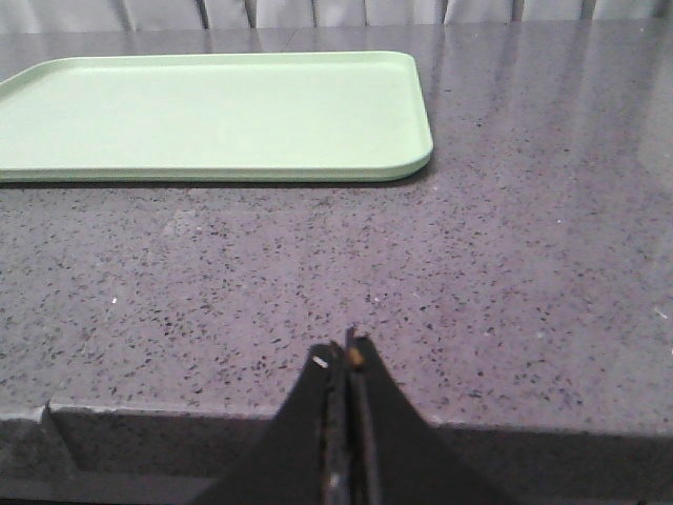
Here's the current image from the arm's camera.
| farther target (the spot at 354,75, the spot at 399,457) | the spot at 354,75 |
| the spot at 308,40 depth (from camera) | 65.0 cm |
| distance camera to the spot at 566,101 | 42.0 cm |
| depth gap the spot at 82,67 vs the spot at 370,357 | 44.0 cm |
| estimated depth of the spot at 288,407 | 8.5 cm |
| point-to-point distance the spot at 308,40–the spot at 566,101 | 34.5 cm |
